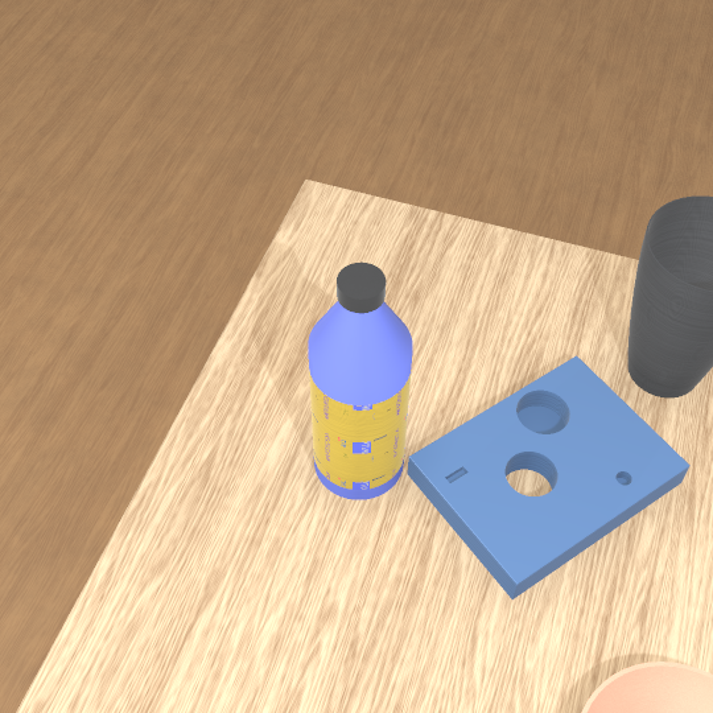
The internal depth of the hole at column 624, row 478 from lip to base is 9 millimetres.
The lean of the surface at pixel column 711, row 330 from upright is 6 degrees.
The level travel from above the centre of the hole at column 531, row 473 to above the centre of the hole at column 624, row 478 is 67 millimetres.
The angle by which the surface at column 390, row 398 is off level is 90 degrees.
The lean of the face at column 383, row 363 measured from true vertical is 27 degrees.
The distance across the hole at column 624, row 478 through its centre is 12 millimetres.
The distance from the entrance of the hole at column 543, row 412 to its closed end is 21 millimetres.
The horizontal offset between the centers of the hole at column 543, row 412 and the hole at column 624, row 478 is 78 millimetres.
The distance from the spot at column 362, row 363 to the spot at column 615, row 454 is 232 millimetres.
